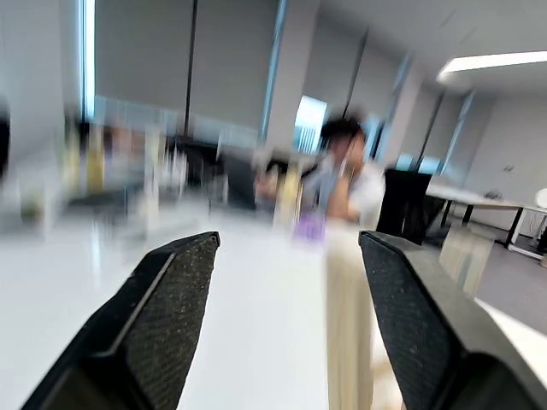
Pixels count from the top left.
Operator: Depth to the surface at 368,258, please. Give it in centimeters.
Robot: Looks like 9.0 centimeters.
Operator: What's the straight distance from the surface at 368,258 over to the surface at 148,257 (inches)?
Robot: 2.8 inches or so.
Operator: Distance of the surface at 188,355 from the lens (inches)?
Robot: I'd say 2.9 inches.
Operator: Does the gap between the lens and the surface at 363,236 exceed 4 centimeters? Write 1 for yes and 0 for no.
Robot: 1
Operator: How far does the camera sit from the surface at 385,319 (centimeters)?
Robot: It's 7.5 centimeters away.
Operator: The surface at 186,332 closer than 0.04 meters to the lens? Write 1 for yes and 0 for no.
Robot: 0
